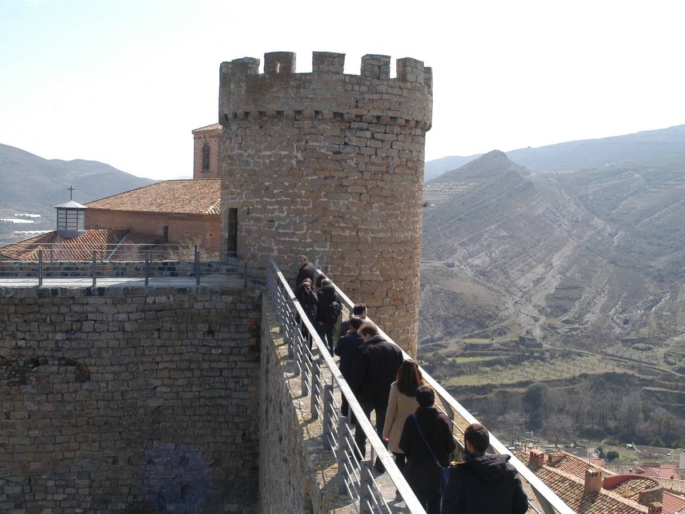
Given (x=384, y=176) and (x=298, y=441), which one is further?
(x=384, y=176)

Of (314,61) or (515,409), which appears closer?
(314,61)

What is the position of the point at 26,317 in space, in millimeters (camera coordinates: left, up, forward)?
(4494, -856, 10115)

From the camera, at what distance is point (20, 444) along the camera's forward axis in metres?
10.1

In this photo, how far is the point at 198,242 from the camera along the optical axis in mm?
24497

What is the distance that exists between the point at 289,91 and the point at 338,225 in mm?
2066

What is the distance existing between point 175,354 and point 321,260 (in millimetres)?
2565

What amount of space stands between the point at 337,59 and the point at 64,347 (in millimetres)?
5695

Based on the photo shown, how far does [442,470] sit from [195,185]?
26.8m

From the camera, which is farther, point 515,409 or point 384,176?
point 515,409

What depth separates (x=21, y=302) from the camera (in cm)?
1008

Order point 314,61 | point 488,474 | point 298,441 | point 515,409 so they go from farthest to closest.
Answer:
point 515,409, point 314,61, point 298,441, point 488,474

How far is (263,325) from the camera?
9974mm

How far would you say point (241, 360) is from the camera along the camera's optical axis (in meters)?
10.5

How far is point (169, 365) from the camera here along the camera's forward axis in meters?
10.5

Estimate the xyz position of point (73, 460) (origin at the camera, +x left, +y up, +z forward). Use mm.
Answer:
(3871, -2925, 10233)

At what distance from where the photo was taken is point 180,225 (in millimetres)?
26083

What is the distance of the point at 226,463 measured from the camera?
34.4 feet

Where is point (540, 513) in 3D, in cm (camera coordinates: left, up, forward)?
(-125, -162, 443)

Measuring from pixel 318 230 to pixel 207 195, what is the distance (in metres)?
17.6

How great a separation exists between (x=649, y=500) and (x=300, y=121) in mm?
19403

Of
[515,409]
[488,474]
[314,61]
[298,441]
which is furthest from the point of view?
[515,409]

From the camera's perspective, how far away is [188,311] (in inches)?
412
